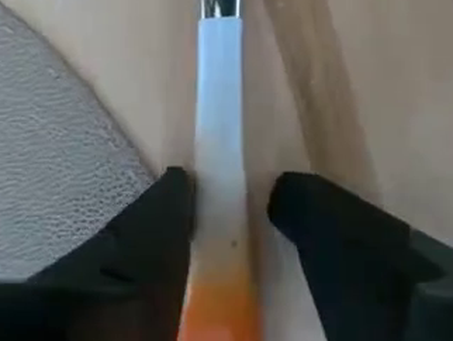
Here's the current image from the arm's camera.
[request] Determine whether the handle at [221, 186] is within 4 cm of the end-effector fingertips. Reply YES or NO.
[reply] YES
